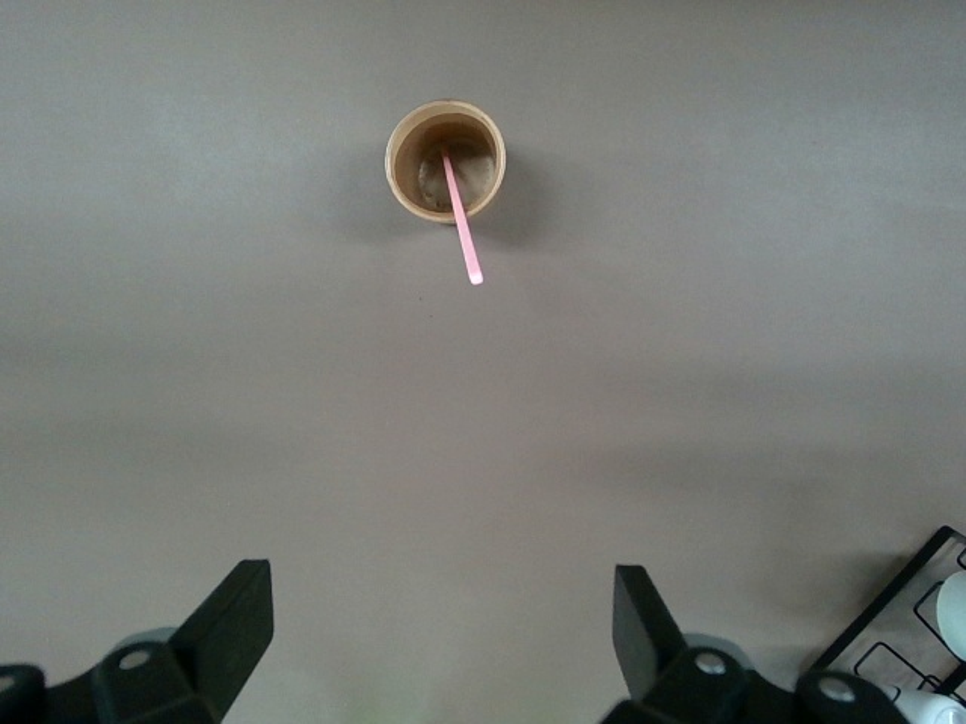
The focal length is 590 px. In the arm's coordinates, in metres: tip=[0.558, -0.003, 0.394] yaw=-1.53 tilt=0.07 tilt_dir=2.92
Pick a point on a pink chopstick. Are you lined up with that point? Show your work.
Pink chopstick: pixel (474, 272)
Where the gripper would land: (479, 349)
Gap right in the picture: about 0.003 m
Gap up in the picture: about 0.079 m
Picture right, in the arm's axes = (cos(yaw), sin(yaw)) = (cos(-1.53), sin(-1.53)) = (0.041, -0.999)
Picture up, in the arm's axes = (-sin(yaw), cos(yaw)) = (0.999, 0.041)
Move = gap right * picture right + gap up * picture up = 0.003 * (0.041, -0.999) + 0.079 * (0.999, 0.041) = (0.079, 0.000) m
New position = tip + move = (0.558, -0.003) + (0.079, 0.000) = (0.637, -0.003) m
Length of the move = sqrt(0.079^2 + 0.000^2) = 0.079 m
Lined up (within 0.02 m)? 0.079 >= 0.02, so no
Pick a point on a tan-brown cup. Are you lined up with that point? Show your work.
Tan-brown cup: pixel (455, 127)
Where the gripper would land: (479, 349)
Gap right in the picture: about -0.015 m
Gap up in the picture: about 0.184 m
Picture right, in the arm's axes = (cos(yaw), sin(yaw)) = (cos(-1.53), sin(-1.53)) = (0.041, -0.999)
Picture up, in the arm's axes = (-sin(yaw), cos(yaw)) = (0.999, 0.041)
Move = gap right * picture right + gap up * picture up = -0.015 * (0.041, -0.999) + 0.184 * (0.999, 0.041) = (0.183, 0.023) m
New position = tip + move = (0.558, -0.003) + (0.183, 0.023) = (0.741, 0.020) m
Length of the move = sqrt(0.183^2 + 0.023^2) = 0.184 m
Lined up (within 0.02 m)? 0.184 >= 0.02, so no
